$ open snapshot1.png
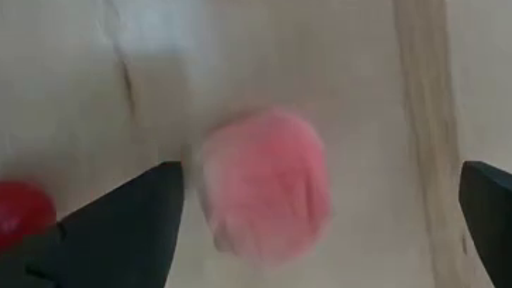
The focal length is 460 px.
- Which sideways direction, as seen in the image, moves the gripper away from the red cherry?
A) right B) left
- A)
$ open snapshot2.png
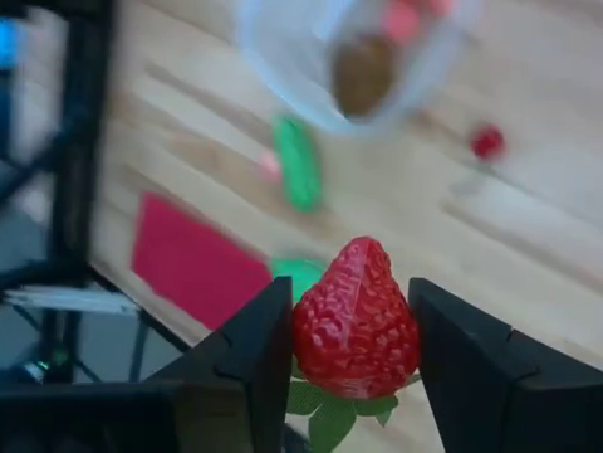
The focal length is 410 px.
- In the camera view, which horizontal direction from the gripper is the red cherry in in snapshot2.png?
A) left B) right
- B)
